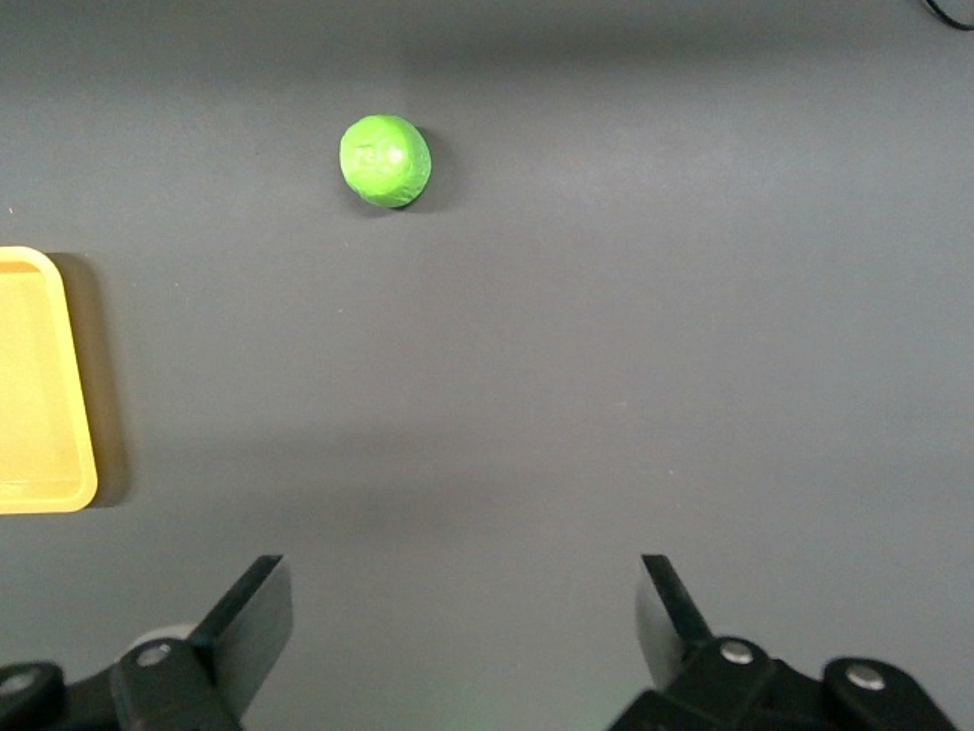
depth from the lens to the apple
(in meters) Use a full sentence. The apple has a depth from the camera of 0.476 meters.
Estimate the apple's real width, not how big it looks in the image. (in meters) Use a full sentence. Side to side, the width of the apple is about 0.080 meters.
